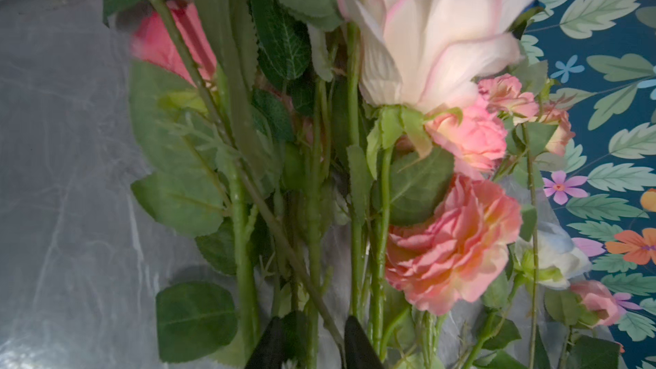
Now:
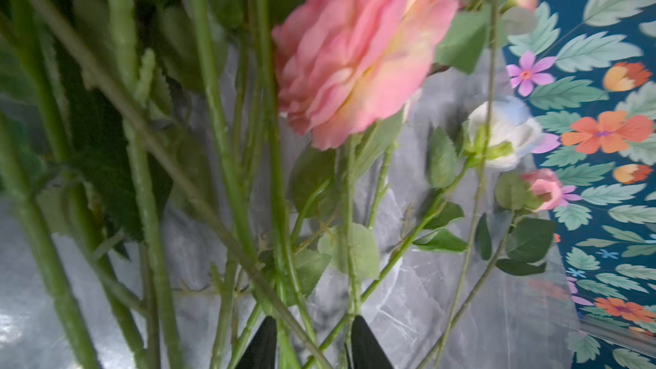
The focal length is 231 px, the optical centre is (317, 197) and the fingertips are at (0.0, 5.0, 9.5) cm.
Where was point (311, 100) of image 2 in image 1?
[421, 287]
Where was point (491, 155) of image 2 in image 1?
[540, 277]
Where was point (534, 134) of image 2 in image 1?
[581, 263]
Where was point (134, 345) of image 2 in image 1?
out of view
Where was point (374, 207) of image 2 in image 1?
[437, 330]
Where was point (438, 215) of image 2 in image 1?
[495, 335]
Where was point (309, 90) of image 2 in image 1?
[421, 281]
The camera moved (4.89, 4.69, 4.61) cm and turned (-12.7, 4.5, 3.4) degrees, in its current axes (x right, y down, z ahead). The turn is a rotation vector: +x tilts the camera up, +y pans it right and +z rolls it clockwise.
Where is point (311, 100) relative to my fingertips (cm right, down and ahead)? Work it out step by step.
Same point in image 1: (421, 287)
Lens distortion: small, but non-square pixels can throw off triangulation
Depth by eye ≈ 8.6 cm
Right of the camera ≈ -0.2 cm
Down from the camera ≈ -3.4 cm
Offset = (right, down, depth) - fingertips = (-0.2, -3.4, 8.6) - (0.0, 5.0, 9.5) = (-0.2, -8.4, -0.9) cm
Is that point where the fingertips would close? no
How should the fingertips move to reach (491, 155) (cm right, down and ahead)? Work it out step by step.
Same point in image 1: (540, 277)
Lens distortion: small, but non-square pixels can throw off triangulation
Depth by eye ≈ 22.2 cm
Right of the camera ≈ 16.8 cm
Down from the camera ≈ -3.8 cm
Offset = (right, down, depth) - fingertips = (16.8, -3.8, 22.2) - (0.0, 5.0, 9.5) = (16.8, -8.8, 12.7) cm
Is that point where the fingertips would close? no
